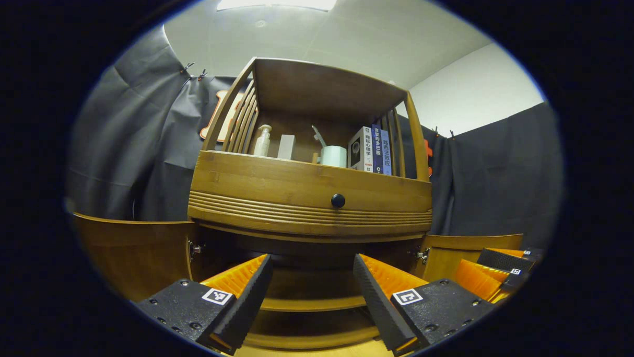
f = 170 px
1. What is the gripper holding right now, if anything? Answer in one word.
Nothing
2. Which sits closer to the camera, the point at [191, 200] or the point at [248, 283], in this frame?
The point at [248, 283] is closer.
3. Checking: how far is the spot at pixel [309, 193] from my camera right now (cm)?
Maybe 27.8 centimeters.
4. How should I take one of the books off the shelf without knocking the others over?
Grip it firmly by its sides and slide it straight out while keeping its neighbours upright.
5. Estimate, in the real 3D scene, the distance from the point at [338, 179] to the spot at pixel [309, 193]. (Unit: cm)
About 5.9 centimeters.
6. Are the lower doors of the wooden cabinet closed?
No, the lower doors are swung open.
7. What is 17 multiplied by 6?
It's 102
